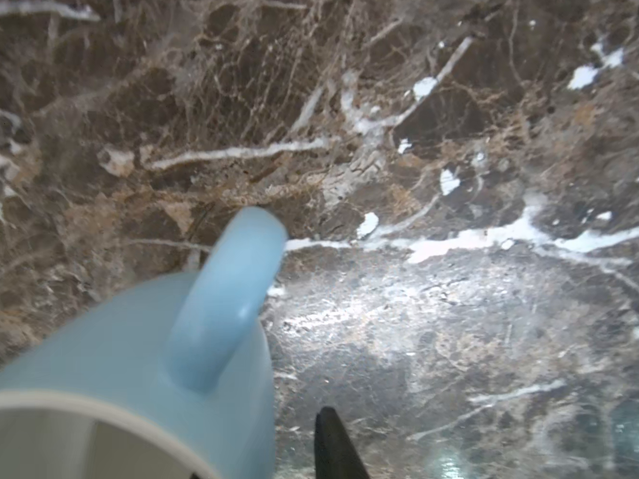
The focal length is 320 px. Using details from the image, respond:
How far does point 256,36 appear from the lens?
0.134 metres

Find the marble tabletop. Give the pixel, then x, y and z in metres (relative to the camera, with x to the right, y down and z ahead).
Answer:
(394, 316), at (0.036, 0.036, 0.166)

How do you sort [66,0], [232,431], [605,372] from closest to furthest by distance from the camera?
[232,431], [66,0], [605,372]

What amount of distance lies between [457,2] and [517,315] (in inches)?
5.25

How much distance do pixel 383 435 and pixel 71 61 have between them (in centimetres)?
22.9

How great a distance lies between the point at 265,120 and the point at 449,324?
127 millimetres

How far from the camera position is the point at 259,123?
141 mm

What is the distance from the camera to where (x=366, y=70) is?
0.461 ft

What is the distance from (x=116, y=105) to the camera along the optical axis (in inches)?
5.26

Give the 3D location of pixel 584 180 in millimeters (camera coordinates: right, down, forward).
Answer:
(115, -24, 159)

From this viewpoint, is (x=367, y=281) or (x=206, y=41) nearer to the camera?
(x=206, y=41)

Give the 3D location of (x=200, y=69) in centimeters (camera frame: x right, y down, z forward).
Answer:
(-5.1, -6.8, 13.4)

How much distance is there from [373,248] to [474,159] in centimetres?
5.6

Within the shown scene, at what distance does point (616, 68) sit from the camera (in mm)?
150

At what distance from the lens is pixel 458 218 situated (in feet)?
0.517

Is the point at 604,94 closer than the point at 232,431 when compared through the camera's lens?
No

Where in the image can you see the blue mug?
(99,406)

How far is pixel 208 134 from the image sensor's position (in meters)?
0.140

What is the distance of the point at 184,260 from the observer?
15.1 centimetres
